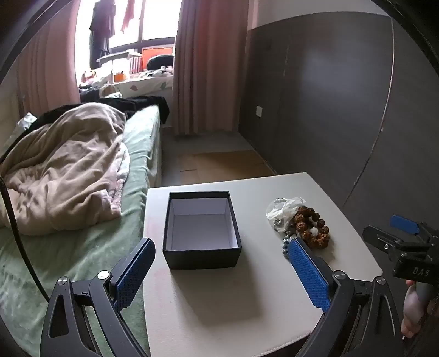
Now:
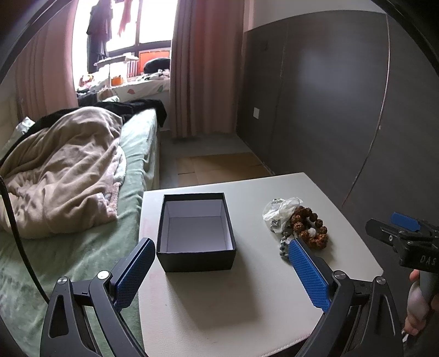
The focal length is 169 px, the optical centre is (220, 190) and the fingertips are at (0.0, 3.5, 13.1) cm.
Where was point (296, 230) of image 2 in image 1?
[299, 229]
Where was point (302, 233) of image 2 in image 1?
[305, 232]
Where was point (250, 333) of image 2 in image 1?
[253, 330]
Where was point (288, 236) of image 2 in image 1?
[291, 235]
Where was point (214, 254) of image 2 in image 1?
[218, 252]
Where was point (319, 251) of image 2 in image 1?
[320, 250]
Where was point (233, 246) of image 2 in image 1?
[239, 244]
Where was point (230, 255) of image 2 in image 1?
[234, 253]
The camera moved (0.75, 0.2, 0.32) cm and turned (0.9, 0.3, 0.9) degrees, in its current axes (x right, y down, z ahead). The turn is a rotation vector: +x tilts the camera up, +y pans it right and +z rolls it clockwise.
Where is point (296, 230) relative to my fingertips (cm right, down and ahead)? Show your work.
In image 1: (299, 229)
Lens distortion: too large to triangulate
Estimated depth ≈ 26.5 cm
Right of the camera ≈ 13.1 cm
Down from the camera ≈ 6.8 cm
From the fingertips = (right, down, depth) - fingertips = (13.1, 6.8, 26.5) - (0.0, 3.5, 13.1) = (13.1, 3.3, 13.4) cm
Would the fingertips close on that exact spot? no
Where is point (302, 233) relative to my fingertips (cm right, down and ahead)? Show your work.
In image 1: (305, 232)
Lens distortion: too large to triangulate
Estimated depth ≈ 25.8 cm
Right of the camera ≈ 13.9 cm
Down from the camera ≈ 7.2 cm
From the fingertips = (right, down, depth) - fingertips = (13.9, 7.2, 25.8) - (0.0, 3.5, 13.1) = (13.9, 3.7, 12.7) cm
Would the fingertips close on that exact spot? no
